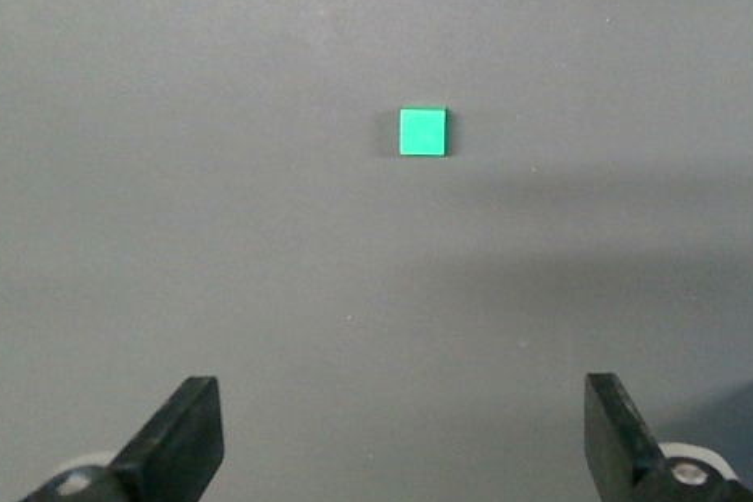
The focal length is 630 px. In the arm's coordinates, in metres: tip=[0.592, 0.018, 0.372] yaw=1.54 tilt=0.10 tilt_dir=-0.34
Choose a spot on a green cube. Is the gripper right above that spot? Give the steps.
Green cube: pixel (423, 124)
Spot straight below the gripper: (444, 176)
Offset right in the picture ≈ -0.015 m
Offset up in the picture ≈ 0.046 m
Picture right, in the arm's axes = (cos(yaw), sin(yaw)) = (cos(1.54), sin(1.54)) = (0.031, 1.000)
Picture up, in the arm's axes = (-sin(yaw), cos(yaw)) = (-1.000, 0.031)
Move = offset right × picture right + offset up × picture up = -0.015 × (0.031, 1.000) + 0.046 × (-1.000, 0.031) = (-0.046, -0.014) m
New position = tip + move = (0.592, 0.018) + (-0.046, -0.014) = (0.546, 0.004) m
Length of the move = √((-0.046)² + (-0.014)²) = 0.048 m
Lined up (within 0.02 m)? 0.048 ≥ 0.02, so no
